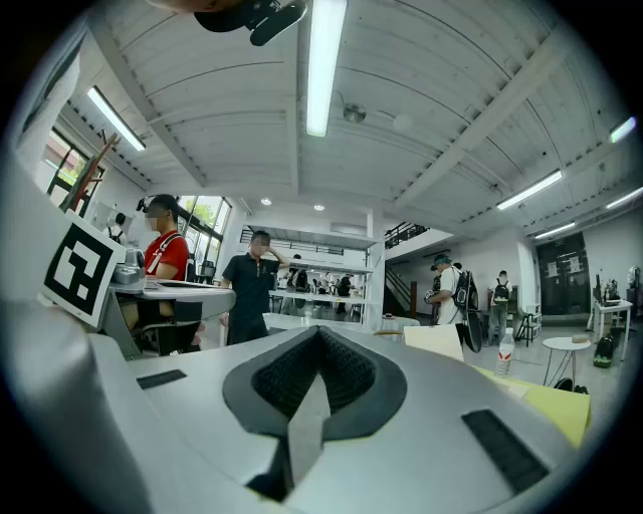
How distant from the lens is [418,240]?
4642 millimetres

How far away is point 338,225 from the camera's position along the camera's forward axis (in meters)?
7.50

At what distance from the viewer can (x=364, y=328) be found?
2.04 meters

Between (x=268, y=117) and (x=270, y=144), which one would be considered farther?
(x=270, y=144)

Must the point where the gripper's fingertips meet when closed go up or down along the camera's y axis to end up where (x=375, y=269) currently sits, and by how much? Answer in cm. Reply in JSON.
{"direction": "down", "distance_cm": 17.4}

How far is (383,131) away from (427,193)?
5.184 ft

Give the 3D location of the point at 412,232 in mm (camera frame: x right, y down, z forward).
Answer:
(3626, -833, 5456)

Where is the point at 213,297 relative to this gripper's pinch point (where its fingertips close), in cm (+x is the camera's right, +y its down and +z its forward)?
(-10.4, -0.7, 2.7)

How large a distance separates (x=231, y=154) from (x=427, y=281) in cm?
668.3

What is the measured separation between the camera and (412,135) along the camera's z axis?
4.533ft

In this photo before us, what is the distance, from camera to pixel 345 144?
1.73 metres

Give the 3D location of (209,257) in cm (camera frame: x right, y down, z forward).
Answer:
(-516.9, 19.5, 606.9)

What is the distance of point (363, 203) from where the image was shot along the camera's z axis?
107.53 inches

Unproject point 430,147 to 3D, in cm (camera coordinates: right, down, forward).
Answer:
(142.1, -138.4, 146.6)

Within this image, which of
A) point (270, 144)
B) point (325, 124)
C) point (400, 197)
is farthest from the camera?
point (400, 197)

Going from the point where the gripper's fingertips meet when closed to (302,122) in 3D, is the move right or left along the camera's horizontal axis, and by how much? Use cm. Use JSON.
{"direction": "left", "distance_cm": 21.1}

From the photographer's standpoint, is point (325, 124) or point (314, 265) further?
point (314, 265)

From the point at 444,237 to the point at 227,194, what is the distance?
18.304 ft

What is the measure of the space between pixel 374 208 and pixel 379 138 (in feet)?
4.39

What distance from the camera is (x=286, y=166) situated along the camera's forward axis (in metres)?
2.22

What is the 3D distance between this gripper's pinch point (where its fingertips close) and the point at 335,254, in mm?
8374

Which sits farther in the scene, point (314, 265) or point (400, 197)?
point (400, 197)

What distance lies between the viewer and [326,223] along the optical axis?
24.802ft

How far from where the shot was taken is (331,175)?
2362 mm

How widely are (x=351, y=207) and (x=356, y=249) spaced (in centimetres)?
82.9

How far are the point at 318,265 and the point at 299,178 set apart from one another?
5.263 feet

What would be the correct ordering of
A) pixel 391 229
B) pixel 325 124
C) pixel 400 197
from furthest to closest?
pixel 391 229, pixel 400 197, pixel 325 124
